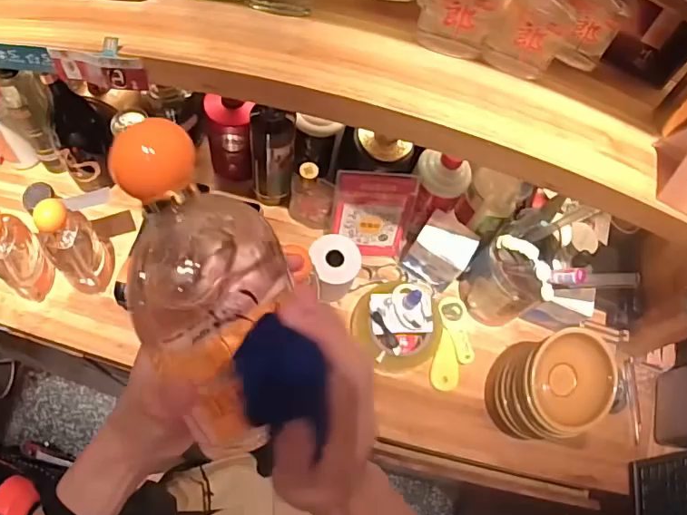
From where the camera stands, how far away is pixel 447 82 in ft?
1.605

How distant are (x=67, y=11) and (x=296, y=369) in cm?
45.4

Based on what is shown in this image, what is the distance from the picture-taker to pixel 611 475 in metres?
0.765

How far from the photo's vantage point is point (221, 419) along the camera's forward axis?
0.929 feet

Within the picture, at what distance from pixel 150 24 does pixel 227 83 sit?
4.06 inches

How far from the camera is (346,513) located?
348 mm

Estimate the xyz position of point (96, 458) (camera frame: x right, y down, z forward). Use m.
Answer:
(-0.162, 0.133, 0.325)

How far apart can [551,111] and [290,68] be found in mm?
249

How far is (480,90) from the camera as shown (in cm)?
49.1

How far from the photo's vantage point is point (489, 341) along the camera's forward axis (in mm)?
811

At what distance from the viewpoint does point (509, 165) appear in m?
0.496

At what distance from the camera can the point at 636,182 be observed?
487 millimetres

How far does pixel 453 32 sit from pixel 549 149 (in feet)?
0.447

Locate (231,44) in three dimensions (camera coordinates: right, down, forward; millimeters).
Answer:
(-97, -199, 480)

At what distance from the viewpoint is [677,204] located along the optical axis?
0.482 m

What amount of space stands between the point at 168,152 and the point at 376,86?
258 mm

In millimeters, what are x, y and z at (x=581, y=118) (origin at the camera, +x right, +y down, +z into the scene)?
(238, -141, 505)
